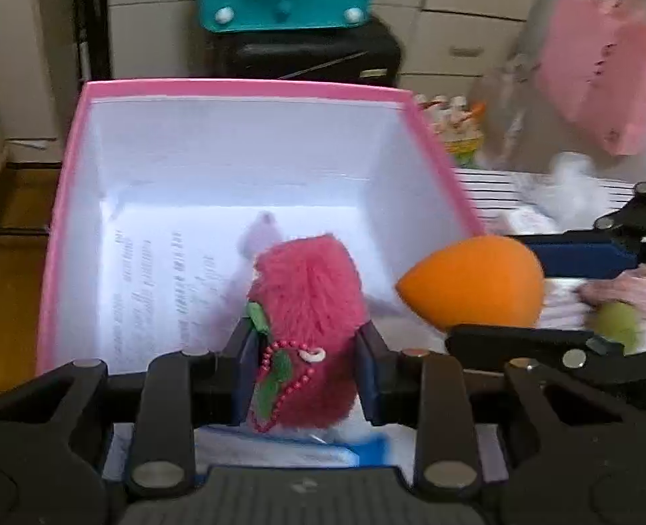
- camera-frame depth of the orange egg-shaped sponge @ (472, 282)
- around 15.9 cm
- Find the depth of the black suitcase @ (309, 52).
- around 80.4 cm
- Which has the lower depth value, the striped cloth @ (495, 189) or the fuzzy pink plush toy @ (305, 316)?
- the fuzzy pink plush toy
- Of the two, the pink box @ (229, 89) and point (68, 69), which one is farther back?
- point (68, 69)
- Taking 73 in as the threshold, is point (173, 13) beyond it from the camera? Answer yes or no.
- no
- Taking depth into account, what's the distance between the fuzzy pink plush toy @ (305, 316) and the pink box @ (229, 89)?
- around 18.9 cm
